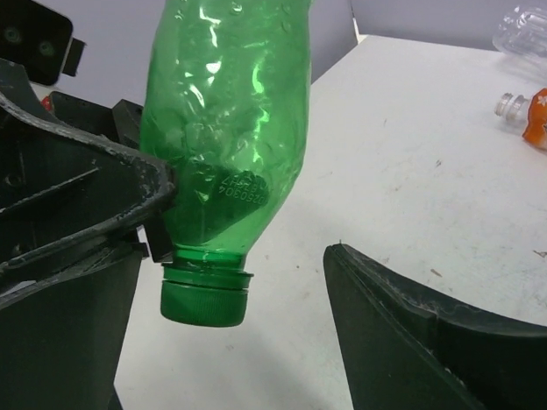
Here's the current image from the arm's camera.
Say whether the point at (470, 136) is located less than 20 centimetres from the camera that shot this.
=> No
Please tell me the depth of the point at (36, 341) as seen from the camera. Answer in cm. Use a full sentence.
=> The estimated depth of the point at (36, 341) from the camera is 7.0 centimetres.
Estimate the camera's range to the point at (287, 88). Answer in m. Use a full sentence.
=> The range from the camera to the point at (287, 88) is 0.133 metres.
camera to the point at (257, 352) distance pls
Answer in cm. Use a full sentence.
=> From where the picture was taken, the point at (257, 352) is about 40.8 centimetres away.
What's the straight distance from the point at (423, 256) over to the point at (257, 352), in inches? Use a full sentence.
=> As the crow flies, the point at (423, 256) to the point at (257, 352) is 8.0 inches.
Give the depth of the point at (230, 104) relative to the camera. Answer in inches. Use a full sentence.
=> Measured from the camera, the point at (230, 104) is 4.9 inches away.
